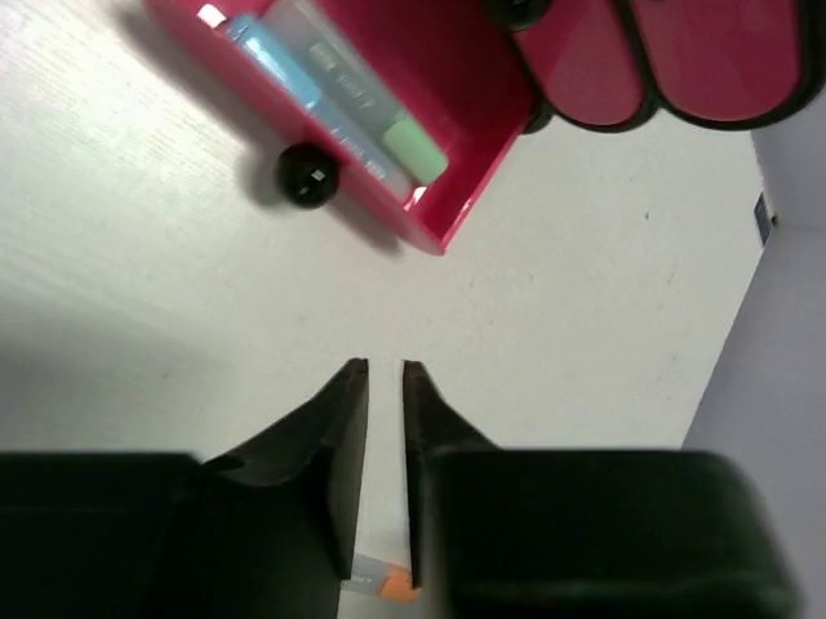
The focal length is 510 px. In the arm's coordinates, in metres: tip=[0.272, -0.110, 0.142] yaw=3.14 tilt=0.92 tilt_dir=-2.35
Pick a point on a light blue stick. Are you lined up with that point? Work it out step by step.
Light blue stick: pixel (287, 67)
Going straight down, the gripper lands at: (210, 293)
Gap right in the picture ~ 0.033 m
Gap up in the picture ~ 0.100 m
Picture right, in the arm's axes = (cos(yaw), sin(yaw)) = (cos(3.14), sin(3.14)) = (-1.000, 0.002)
Picture up, in the arm's axes = (-sin(yaw), cos(yaw)) = (-0.002, -1.000)
Move = gap right * picture right + gap up * picture up = 0.033 * (-1.000, 0.002) + 0.100 * (-0.002, -1.000) = (-0.033, -0.100) m
New position = tip + move = (0.272, -0.110) + (-0.033, -0.100) = (0.239, -0.210) m
Length of the move = sqrt((-0.033)**2 + (-0.100)**2) = 0.105 m
Lined up (within 0.02 m)? 0.105 >= 0.02, so no
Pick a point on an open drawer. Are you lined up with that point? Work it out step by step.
Open drawer: pixel (480, 123)
Going straight down, the gripper lands at: (210, 293)
Gap right in the picture ~ 0.157 m
Gap up in the picture ~ 0.083 m
Picture right, in the arm's axes = (cos(yaw), sin(yaw)) = (cos(3.14), sin(3.14)) = (-1.000, 0.002)
Picture up, in the arm's axes = (-sin(yaw), cos(yaw)) = (-0.002, -1.000)
Move = gap right * picture right + gap up * picture up = 0.157 * (-1.000, 0.002) + 0.083 * (-0.002, -1.000) = (-0.157, -0.083) m
New position = tip + move = (0.272, -0.110) + (-0.157, -0.083) = (0.115, -0.193) m
Length of the move = sqrt((-0.157)**2 + (-0.083)**2) = 0.178 m
Lined up (within 0.02 m)? 0.178 >= 0.02, so no
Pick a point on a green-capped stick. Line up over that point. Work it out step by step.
Green-capped stick: pixel (411, 148)
Going straight down, the gripper lands at: (210, 293)
Gap right in the picture ~ 0.102 m
Gap up in the picture ~ 0.067 m
Picture right, in the arm's axes = (cos(yaw), sin(yaw)) = (cos(3.14), sin(3.14)) = (-1.000, 0.002)
Picture up, in the arm's axes = (-sin(yaw), cos(yaw)) = (-0.002, -1.000)
Move = gap right * picture right + gap up * picture up = 0.102 * (-1.000, 0.002) + 0.067 * (-0.002, -1.000) = (-0.102, -0.067) m
New position = tip + move = (0.272, -0.110) + (-0.102, -0.067) = (0.170, -0.177) m
Length of the move = sqrt((-0.102)**2 + (-0.067)**2) = 0.122 m
Already lined up (within 0.02 m)? 0.122 >= 0.02, so no
